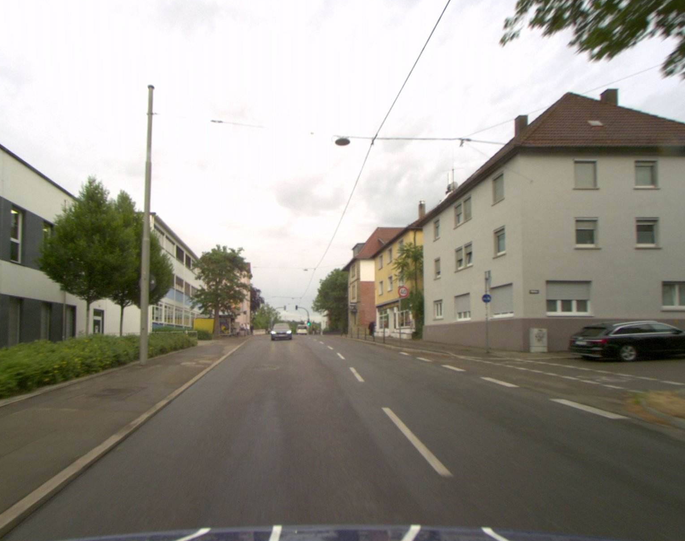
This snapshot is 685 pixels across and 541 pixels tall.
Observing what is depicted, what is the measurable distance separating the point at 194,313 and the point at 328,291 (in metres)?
27.4

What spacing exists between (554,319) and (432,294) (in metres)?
11.7

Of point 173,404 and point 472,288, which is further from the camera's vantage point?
point 472,288

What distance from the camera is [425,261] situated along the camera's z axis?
3322cm

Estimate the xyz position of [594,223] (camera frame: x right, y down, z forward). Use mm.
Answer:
(11462, -1991, 21664)

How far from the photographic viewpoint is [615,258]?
21.4 metres

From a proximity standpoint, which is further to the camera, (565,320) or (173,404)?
(565,320)

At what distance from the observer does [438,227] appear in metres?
31.6

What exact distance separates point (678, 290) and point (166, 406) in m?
23.9

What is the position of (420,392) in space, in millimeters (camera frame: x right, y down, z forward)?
(1642, 2717, 9118)

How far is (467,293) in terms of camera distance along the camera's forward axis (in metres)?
26.1

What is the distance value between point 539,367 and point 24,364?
15.5 meters

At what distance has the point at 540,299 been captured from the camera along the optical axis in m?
20.5

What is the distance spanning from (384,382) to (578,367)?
8434 mm

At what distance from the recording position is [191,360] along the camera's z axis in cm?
1492

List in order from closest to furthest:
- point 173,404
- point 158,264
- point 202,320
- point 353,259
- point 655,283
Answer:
point 173,404 → point 158,264 → point 655,283 → point 202,320 → point 353,259

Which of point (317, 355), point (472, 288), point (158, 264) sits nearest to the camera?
point (317, 355)

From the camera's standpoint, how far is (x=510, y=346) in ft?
69.0

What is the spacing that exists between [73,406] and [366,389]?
6142mm

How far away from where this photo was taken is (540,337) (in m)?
19.8

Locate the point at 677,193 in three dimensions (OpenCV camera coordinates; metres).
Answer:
(15.18, -3.32, 22.36)

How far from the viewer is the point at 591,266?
69.4 feet
